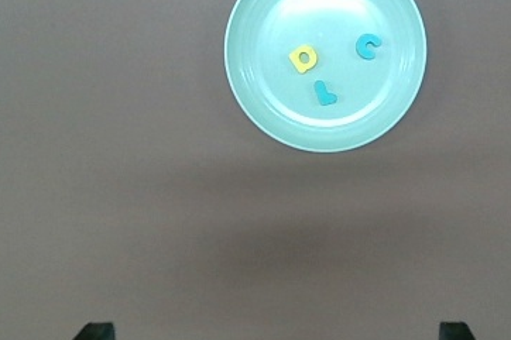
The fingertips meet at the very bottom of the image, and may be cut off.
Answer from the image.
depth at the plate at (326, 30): 55.1cm
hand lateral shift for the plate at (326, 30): 2.3cm right
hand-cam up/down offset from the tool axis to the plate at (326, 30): 12.6cm up
